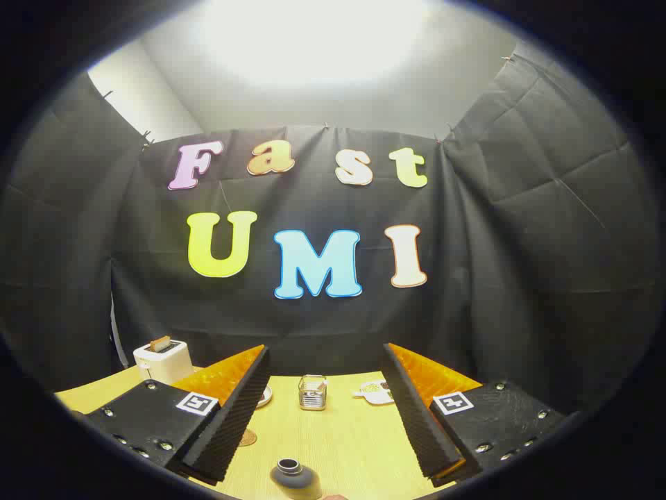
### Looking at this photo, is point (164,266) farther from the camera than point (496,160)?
Yes.

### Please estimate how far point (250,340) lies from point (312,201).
Approx. 69.6 cm.

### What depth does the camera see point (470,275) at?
Approx. 82.6 cm.

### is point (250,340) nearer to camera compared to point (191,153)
Yes.

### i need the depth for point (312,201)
Approx. 92.7 cm.

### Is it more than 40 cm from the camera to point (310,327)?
Yes.

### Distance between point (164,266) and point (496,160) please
Approx. 154.4 cm.

